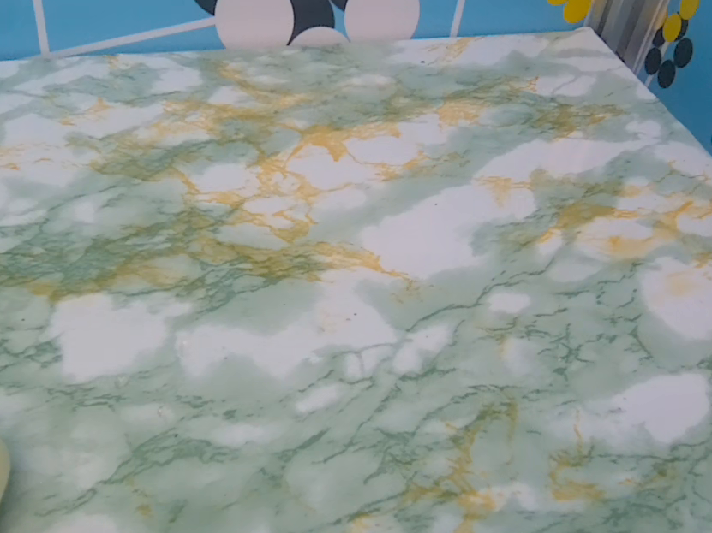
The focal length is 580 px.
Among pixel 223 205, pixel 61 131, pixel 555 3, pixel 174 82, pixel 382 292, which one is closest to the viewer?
pixel 382 292

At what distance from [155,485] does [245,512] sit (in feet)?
0.10

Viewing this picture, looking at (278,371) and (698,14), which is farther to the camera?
(698,14)

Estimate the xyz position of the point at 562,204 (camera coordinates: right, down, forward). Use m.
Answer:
(0.098, -0.027, 0.290)

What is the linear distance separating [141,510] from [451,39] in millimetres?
341

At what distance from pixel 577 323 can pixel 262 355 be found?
125 millimetres

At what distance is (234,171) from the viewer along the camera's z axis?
0.29 m

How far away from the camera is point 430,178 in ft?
0.97

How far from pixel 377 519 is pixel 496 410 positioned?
0.06 m

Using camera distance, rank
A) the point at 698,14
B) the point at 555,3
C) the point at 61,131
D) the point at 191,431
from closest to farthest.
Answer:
the point at 191,431
the point at 61,131
the point at 698,14
the point at 555,3

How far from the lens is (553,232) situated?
0.28 metres

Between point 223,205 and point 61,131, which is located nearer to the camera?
point 223,205

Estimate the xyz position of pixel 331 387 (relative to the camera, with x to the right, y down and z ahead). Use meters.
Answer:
(-0.009, 0.042, 0.207)

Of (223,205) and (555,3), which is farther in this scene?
(555,3)

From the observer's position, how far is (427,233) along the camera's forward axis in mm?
269

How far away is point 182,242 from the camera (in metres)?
0.25

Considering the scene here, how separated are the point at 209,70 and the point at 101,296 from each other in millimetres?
182

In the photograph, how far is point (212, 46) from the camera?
0.42m

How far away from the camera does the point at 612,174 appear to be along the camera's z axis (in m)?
0.31

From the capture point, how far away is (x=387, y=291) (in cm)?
24.1

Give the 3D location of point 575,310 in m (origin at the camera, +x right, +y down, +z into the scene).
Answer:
(0.088, 0.018, 0.241)

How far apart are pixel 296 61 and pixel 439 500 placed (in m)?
0.28

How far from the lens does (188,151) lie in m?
0.30
